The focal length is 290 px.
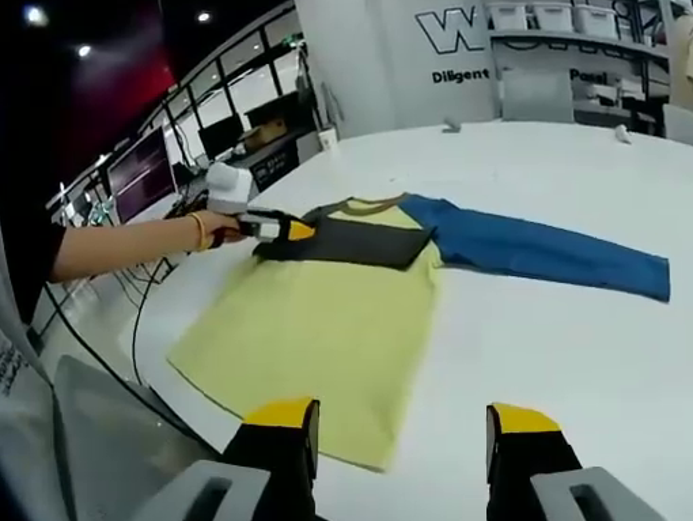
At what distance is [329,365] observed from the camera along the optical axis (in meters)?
0.273

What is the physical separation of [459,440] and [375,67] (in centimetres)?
283.9

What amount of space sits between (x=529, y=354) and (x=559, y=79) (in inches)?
73.26

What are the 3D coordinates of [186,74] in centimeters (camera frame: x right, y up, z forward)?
(-305.5, 333.9, 380.2)

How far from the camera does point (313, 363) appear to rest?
280 mm

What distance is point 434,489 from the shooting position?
14.8 cm

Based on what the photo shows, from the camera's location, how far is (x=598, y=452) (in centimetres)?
10.9

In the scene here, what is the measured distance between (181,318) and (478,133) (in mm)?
956

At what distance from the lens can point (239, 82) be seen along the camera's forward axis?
3561 millimetres

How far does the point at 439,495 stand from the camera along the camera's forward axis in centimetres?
14.2

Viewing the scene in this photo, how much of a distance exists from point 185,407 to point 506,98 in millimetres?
2022

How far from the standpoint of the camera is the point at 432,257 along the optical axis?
1.138ft

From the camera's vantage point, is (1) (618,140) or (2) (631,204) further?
(1) (618,140)

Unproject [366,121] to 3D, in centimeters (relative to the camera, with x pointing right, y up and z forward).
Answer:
(15.2, 136.5, 259.2)

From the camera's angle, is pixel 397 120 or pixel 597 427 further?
pixel 397 120

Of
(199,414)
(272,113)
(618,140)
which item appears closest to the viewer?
(199,414)

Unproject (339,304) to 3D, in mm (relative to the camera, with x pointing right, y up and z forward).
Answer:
(-9, -52, 343)

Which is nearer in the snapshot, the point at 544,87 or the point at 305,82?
the point at 544,87

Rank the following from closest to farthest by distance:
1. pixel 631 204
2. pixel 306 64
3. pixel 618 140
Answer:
pixel 631 204
pixel 618 140
pixel 306 64

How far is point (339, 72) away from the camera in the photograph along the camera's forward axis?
7.645ft

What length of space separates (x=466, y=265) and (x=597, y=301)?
163mm

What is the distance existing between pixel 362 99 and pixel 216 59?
9.918 ft

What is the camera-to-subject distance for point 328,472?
0.601ft
